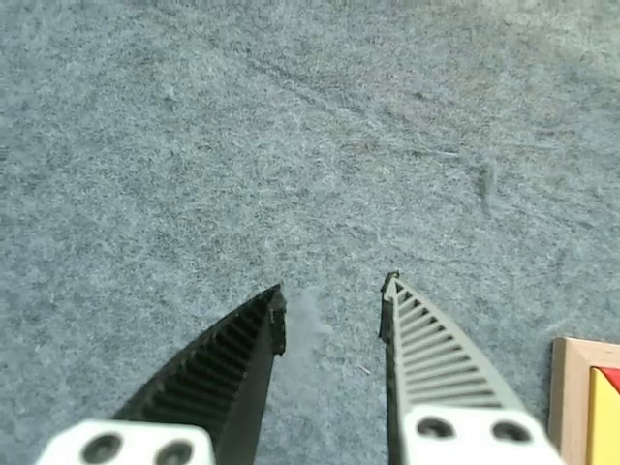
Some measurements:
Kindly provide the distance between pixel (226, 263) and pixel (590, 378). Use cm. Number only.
14
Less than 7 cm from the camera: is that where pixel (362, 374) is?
no
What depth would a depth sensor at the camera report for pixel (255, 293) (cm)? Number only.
17
